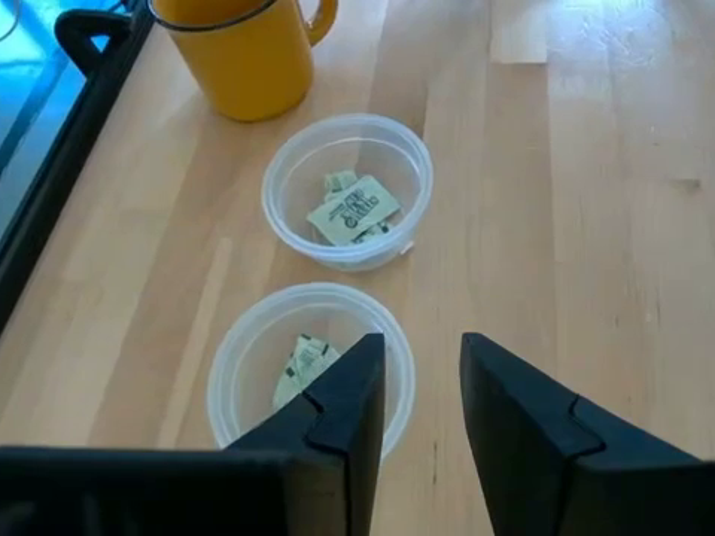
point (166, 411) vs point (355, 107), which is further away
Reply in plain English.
Point (355, 107) is farther.
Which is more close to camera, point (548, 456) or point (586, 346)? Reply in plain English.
I'd say point (548, 456).
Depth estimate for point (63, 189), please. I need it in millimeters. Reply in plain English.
Roughly 396 mm.
